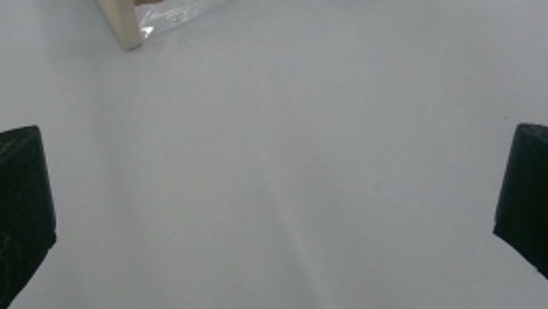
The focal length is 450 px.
Can you tell how far the surface at (428, 129) is from the camera? No need to be exact. -> 24 centimetres
What depth would a depth sensor at the camera report for the surface at (353, 254)? No need to be exact. -> 21 centimetres
Give me the range from the camera to the surface at (312, 106). No need to be exact. -> 24 centimetres
Does the surface at (451, 274) lie beyond 10 centimetres of the camera? -> yes
How much farther from the viewer is the surface at (395, 48) than the surface at (125, 283)? No need to be exact. -> 6 centimetres
